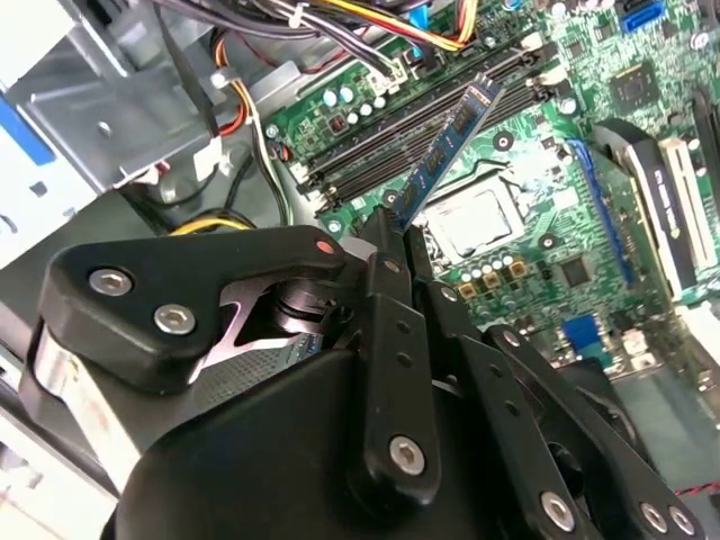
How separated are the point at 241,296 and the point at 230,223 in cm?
17.4

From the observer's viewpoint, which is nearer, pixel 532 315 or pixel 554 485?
pixel 554 485

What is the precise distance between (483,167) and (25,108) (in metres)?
0.224

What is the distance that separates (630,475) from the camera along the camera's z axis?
88mm

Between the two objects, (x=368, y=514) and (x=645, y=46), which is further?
(x=645, y=46)

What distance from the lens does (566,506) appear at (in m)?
0.069

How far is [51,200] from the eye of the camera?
0.480 ft

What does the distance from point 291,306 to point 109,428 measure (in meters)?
0.052

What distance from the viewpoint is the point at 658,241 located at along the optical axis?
8.24 inches

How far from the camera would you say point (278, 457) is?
64 millimetres

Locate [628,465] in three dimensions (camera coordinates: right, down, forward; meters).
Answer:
(0.055, 0.041, 0.090)

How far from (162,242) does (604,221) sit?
0.265m

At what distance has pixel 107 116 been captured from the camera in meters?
0.162

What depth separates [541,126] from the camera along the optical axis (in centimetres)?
25.6

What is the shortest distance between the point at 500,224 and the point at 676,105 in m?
0.113

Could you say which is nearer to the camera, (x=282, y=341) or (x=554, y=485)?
(x=554, y=485)

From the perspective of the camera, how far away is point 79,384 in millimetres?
73

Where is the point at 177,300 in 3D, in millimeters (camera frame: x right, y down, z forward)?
(-32, 6, 78)

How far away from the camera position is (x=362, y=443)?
0.211 feet

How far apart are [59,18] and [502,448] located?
149 mm

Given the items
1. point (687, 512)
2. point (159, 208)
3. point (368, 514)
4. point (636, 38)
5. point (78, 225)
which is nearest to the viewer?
point (368, 514)

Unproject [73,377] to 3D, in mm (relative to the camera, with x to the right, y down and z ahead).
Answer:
(-48, 19, 74)

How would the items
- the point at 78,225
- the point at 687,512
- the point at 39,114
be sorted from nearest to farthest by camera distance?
the point at 687,512
the point at 39,114
the point at 78,225
